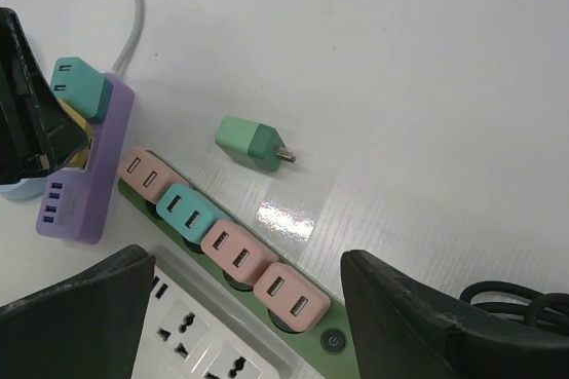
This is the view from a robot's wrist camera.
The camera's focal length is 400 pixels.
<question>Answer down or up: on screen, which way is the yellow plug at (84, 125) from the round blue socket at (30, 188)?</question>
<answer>up</answer>
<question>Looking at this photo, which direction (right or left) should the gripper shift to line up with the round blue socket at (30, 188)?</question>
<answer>left</answer>
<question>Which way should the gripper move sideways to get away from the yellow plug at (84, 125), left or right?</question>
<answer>right</answer>
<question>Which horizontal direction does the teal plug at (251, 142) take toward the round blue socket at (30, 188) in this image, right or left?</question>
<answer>left</answer>
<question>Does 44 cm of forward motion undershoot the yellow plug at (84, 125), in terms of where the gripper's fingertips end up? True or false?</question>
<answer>false</answer>
